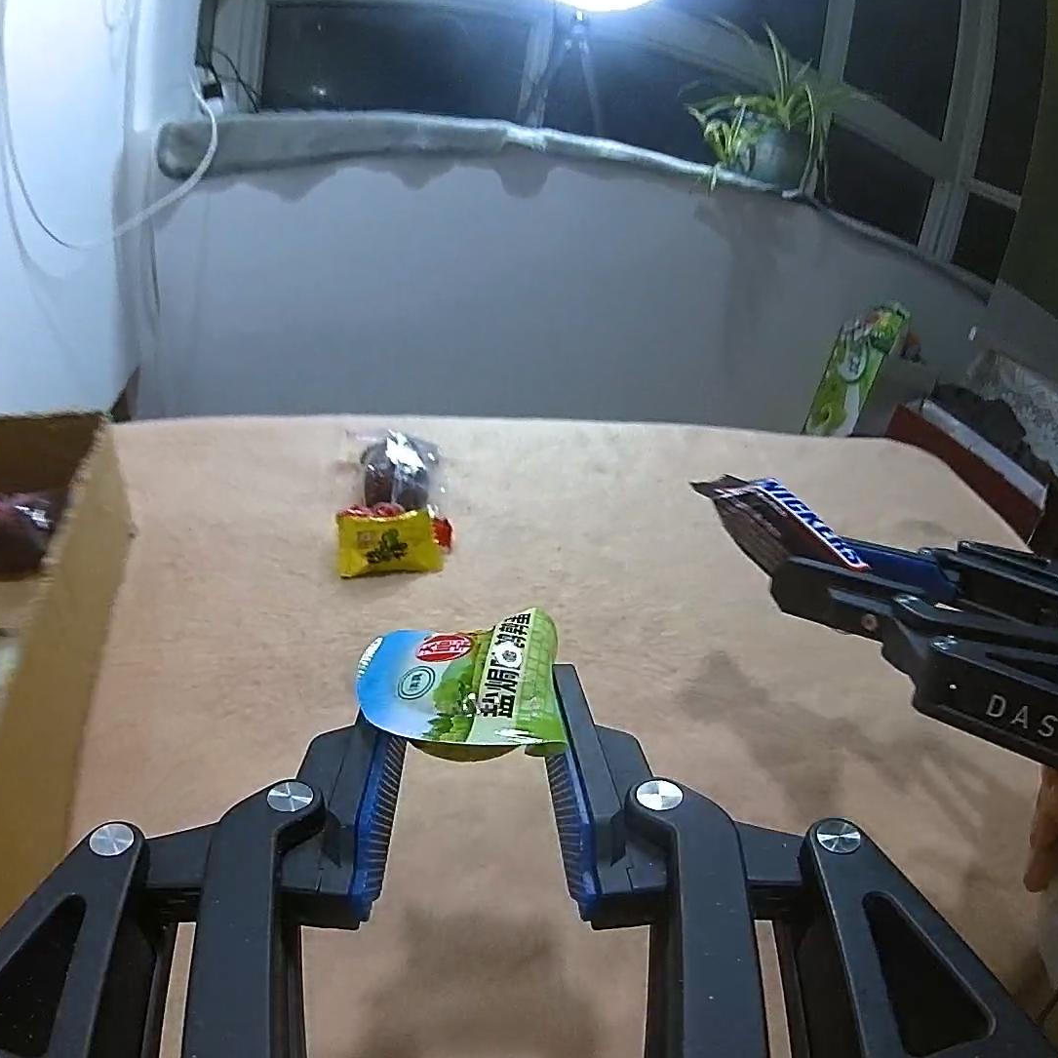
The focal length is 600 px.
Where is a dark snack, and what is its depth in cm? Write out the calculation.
Location: (396, 472)
Edges: (363, 468), (430, 473)
Size in the image = √((430 - 363)² + (473 - 468)²) = 67 px
True size ≈ 3.3 cm
Distance = focal length × true size / size in the image = 600 × 3.3 / 67 = 29.6 cm
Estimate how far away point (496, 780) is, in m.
0.19
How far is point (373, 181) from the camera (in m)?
0.62
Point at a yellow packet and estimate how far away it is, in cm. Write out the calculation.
Location: (401, 542)
Edges: (338, 545), (437, 540)
Size in the image = √((437 - 338)² + (545 - 540)²) = 99 px
True size ≈ 4.5 cm
Distance = focal length × true size / size in the image = 600 × 4.5 / 99 = 27.3 cm
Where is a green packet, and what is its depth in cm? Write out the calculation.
Location: (466, 691)
Edges: (359, 704), (551, 676)
Size in the image = √((551 - 359)² + (704 - 676)²) = 194 px
True size ≈ 3.3 cm
Distance = focal length × true size / size in the image = 600 × 3.3 / 194 = 10.2 cm
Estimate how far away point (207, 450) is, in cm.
32.6
